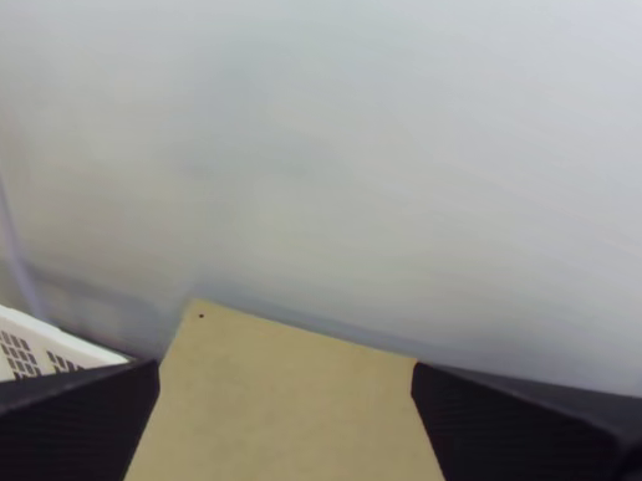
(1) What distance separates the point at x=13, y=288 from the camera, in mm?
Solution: The range from the camera to the point at x=13, y=288 is 773 millimetres.
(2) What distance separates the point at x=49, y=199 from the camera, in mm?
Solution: The range from the camera to the point at x=49, y=199 is 604 millimetres.
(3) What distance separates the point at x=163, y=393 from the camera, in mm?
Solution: The range from the camera to the point at x=163, y=393 is 500 millimetres.
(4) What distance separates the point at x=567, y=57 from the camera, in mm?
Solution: The range from the camera to the point at x=567, y=57 is 364 millimetres.
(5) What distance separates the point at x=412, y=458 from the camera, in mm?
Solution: The range from the camera to the point at x=412, y=458 is 496 millimetres.
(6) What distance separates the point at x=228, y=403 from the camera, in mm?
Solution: The range from the camera to the point at x=228, y=403 is 510 millimetres.
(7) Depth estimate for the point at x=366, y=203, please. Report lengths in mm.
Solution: In camera coordinates, the point at x=366, y=203 has a depth of 525 millimetres.
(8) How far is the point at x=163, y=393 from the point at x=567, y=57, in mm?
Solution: The distance separating the point at x=163, y=393 and the point at x=567, y=57 is roughly 617 millimetres.
